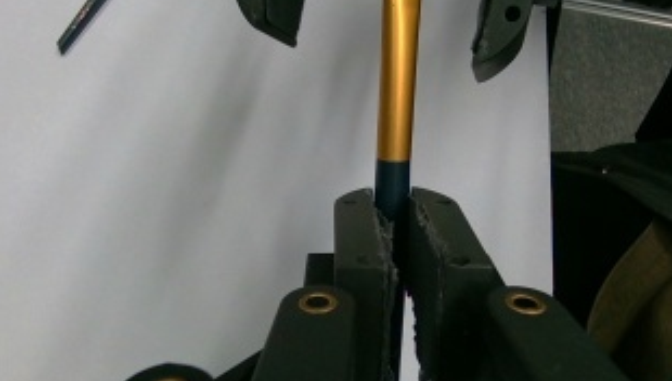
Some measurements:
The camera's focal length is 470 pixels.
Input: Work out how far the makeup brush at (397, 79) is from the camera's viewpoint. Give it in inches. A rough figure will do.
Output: 4 inches from the camera.
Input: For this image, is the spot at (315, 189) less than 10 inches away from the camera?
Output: Yes.
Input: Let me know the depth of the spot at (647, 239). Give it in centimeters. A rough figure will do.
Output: Roughly 30 centimeters from the viewpoint.
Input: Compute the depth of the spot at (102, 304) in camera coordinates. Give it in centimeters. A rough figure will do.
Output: Somewhere near 19 centimeters.
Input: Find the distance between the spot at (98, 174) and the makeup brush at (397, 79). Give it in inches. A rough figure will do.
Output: 7 inches
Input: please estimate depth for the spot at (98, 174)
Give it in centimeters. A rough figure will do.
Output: 22 centimeters.
